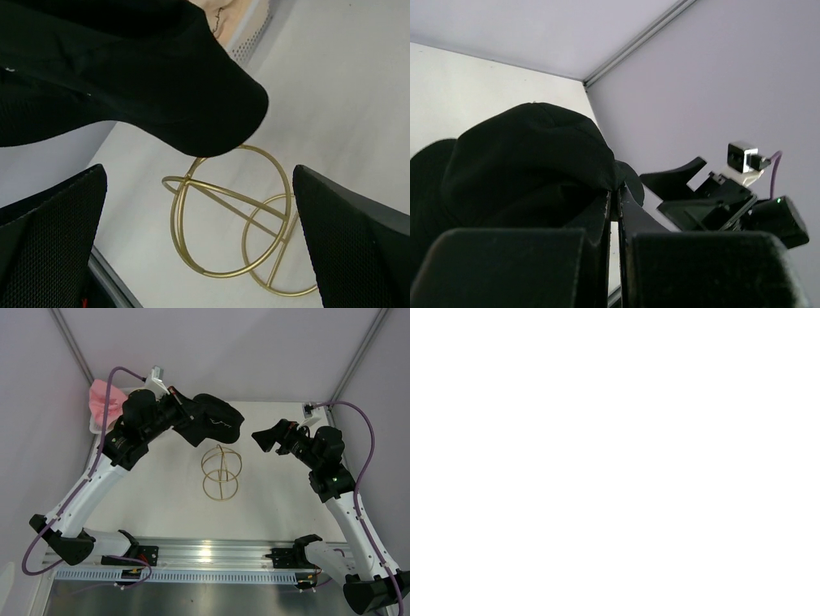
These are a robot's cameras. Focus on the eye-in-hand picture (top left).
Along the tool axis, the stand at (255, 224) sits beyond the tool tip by 12.2 cm.
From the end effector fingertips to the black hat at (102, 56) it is 11.5 cm.
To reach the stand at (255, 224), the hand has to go right.
